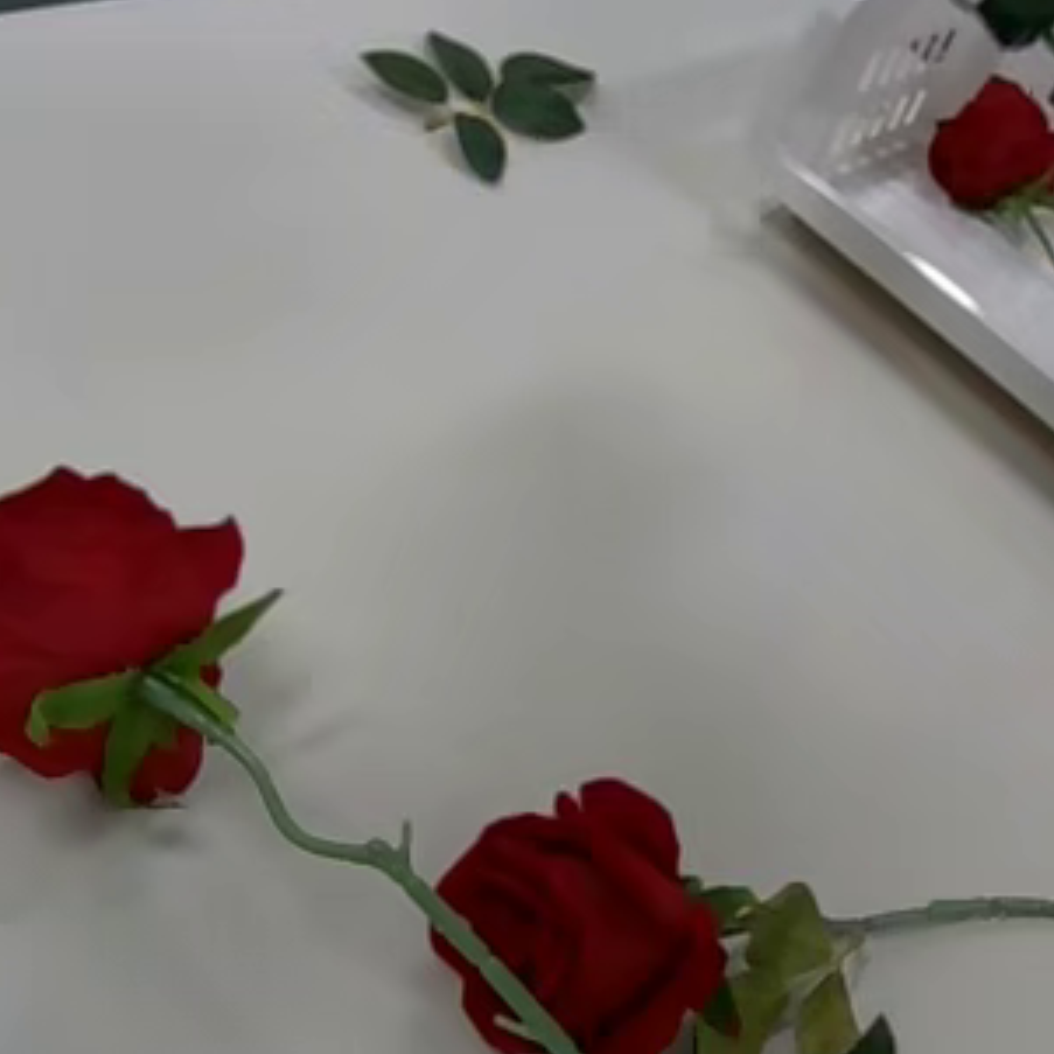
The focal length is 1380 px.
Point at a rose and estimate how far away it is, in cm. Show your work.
Pixel: (999, 145)
Endpoints: (958, 116), (1030, 187)
Apparent size = √((1030 − 958)² + (187 − 116)²) = 101 px
Real size ≈ 6.1 cm
Depth = focal length × real size / apparent size = 1380 × 6.1 / 101 = 83.3 cm
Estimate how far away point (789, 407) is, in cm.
66.4
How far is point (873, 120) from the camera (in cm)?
81.5
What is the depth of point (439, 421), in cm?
55.4
